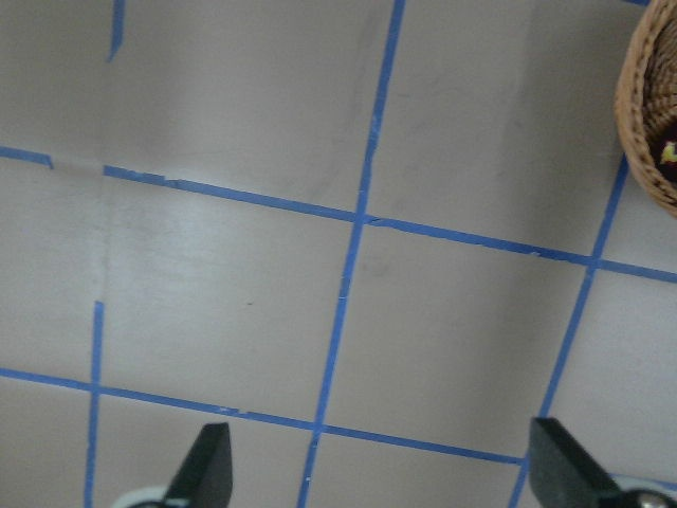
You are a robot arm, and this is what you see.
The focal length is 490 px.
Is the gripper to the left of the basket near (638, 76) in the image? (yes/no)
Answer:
Yes.
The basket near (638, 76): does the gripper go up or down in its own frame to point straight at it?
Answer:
Up.
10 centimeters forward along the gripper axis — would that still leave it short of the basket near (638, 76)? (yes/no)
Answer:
Yes.
